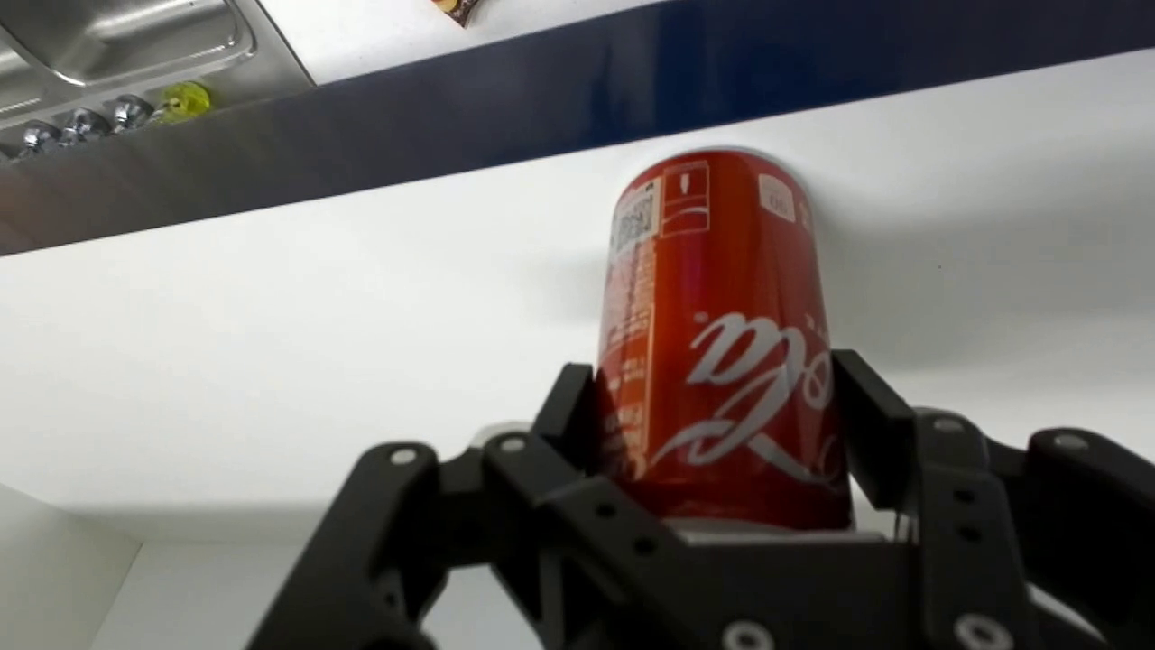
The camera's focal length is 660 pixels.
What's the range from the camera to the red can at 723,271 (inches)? 5.7 inches
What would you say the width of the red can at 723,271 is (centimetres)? 5.2 centimetres
